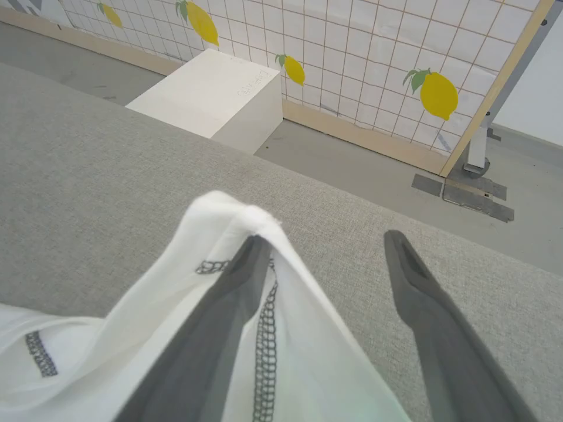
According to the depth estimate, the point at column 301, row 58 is 66 centimetres from the camera.
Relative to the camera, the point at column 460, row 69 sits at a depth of 50 centimetres.
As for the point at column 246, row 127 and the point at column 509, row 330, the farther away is the point at column 246, row 127.
